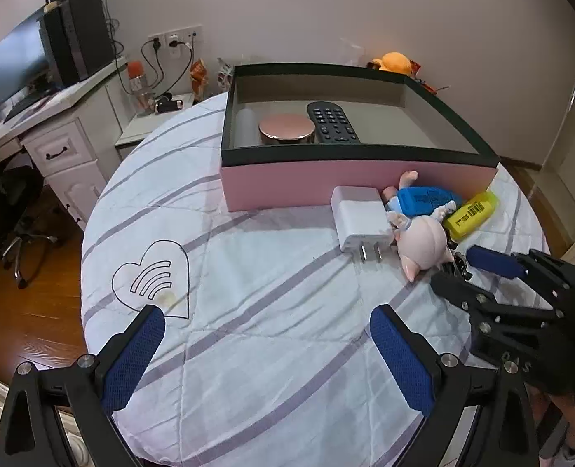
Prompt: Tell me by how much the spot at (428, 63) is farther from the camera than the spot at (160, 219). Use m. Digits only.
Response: 0.818

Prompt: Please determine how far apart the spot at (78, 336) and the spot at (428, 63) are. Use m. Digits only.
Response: 2.166

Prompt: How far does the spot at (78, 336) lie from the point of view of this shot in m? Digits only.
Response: 0.715

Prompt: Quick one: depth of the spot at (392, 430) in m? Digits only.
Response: 0.104

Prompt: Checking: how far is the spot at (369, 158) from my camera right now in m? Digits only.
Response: 0.183

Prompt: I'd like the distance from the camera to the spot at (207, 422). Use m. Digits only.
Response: 0.106

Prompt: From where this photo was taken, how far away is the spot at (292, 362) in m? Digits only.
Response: 0.133

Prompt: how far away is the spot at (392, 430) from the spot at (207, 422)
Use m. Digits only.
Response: 0.106

